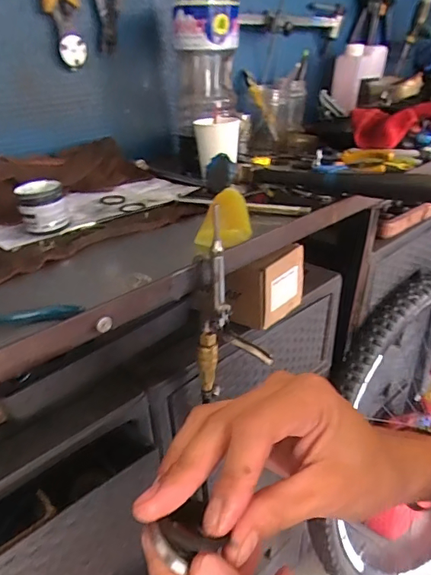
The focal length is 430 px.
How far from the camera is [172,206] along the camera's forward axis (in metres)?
0.591

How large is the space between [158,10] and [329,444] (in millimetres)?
748

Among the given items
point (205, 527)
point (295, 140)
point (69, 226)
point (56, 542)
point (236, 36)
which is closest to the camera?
point (205, 527)

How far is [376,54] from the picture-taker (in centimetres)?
105.4

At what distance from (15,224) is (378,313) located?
2.010ft

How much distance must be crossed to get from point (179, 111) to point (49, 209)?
0.383m

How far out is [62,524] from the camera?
1.140 feet

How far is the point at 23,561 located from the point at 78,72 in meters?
0.645

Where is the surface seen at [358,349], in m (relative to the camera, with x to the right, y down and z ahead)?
(0.251, 0.110, 0.769)

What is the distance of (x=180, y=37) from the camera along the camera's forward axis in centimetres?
67.0

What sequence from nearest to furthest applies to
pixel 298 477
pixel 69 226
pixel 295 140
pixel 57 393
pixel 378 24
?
pixel 298 477 → pixel 57 393 → pixel 69 226 → pixel 295 140 → pixel 378 24

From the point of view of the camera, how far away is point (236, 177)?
0.605 metres

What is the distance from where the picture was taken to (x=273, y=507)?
20.2 cm

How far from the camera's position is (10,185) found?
0.559 m

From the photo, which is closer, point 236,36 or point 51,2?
point 51,2

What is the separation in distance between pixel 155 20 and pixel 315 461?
751 mm

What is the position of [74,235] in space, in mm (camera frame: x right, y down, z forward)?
(-164, -59, 497)

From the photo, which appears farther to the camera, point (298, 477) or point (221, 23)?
point (221, 23)

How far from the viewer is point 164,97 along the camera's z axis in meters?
0.779

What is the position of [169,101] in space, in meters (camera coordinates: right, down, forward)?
(-0.083, -0.328, 0.781)

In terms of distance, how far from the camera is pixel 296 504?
0.683ft

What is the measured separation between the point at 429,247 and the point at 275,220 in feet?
1.564

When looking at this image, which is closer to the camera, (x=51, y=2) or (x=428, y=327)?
(x=51, y=2)
